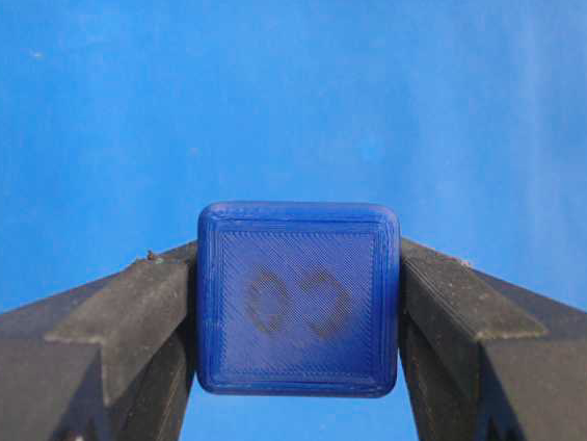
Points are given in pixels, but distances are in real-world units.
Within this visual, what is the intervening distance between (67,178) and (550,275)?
10.25 inches

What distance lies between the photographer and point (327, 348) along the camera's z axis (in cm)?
13.0

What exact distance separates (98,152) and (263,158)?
0.09 meters

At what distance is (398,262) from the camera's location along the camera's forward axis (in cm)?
13.6

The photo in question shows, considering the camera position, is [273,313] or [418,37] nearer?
[273,313]

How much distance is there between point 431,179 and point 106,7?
7.47 inches

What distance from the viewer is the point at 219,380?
131 mm

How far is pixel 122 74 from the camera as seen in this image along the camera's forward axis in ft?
1.12

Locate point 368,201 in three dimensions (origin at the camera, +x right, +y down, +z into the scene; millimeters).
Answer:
(39, -10, 348)

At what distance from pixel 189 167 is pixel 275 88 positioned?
0.200 ft

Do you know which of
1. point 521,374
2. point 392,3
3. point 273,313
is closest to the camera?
point 521,374

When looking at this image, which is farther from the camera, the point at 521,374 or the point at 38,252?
the point at 38,252

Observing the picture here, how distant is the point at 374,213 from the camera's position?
132 millimetres

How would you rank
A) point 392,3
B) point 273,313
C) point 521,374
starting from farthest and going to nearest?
point 392,3 > point 273,313 > point 521,374

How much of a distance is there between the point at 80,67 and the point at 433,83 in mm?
183

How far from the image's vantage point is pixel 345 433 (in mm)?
358

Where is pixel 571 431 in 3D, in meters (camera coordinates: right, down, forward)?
(0.036, 0.027, 0.085)

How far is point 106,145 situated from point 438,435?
0.27 m

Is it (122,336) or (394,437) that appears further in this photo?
(394,437)

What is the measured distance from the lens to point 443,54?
13.41 inches

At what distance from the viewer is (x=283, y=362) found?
13.0 cm

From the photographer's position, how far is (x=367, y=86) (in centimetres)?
34.2

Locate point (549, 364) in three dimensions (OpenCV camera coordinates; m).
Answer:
(0.034, 0.019, 0.089)
